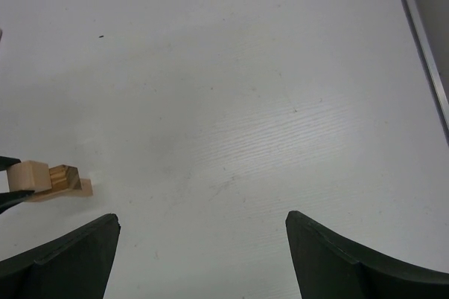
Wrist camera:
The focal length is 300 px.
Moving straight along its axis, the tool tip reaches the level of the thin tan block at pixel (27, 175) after 12.3 cm.
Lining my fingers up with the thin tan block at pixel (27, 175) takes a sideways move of 18.9 cm left.
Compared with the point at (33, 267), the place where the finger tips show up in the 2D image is higher.
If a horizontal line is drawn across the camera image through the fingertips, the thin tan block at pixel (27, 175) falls above it.
